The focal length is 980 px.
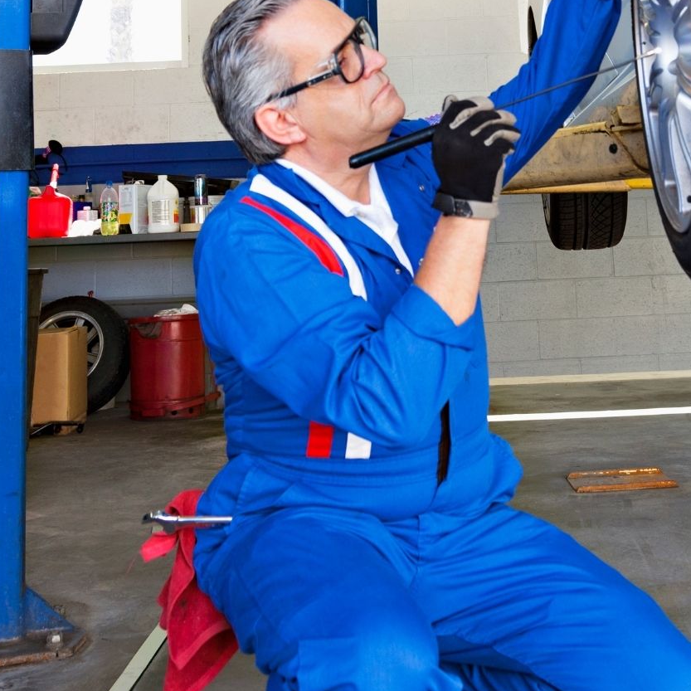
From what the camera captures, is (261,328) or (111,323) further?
(111,323)

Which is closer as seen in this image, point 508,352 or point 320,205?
point 320,205

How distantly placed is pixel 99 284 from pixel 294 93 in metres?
4.71

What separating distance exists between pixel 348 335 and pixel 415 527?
0.26 metres

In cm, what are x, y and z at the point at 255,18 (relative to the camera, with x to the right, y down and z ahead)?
(-11, -40, 122)

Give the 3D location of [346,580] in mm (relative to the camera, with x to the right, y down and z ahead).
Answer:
(2, 237, 998)

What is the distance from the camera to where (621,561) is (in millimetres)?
2122

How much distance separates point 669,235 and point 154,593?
4.33 feet

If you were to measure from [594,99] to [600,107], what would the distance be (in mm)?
53

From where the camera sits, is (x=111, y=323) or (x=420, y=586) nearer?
(x=420, y=586)

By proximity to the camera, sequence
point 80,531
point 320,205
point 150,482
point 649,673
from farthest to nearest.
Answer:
point 150,482, point 80,531, point 320,205, point 649,673

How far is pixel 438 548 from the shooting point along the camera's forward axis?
1.14m

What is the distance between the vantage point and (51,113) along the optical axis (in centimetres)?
583

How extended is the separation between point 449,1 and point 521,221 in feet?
4.50

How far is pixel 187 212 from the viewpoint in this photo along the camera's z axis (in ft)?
16.7

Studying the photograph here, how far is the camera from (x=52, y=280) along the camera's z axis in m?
5.78

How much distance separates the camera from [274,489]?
3.82 ft

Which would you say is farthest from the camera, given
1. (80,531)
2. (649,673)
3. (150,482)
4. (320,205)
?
(150,482)

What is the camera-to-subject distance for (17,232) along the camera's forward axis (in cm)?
185

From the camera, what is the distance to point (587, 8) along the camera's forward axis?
4.45ft

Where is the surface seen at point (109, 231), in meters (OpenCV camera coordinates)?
(-1.18, -0.57, 4.99)

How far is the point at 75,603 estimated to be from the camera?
82.1 inches

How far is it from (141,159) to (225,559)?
492 centimetres
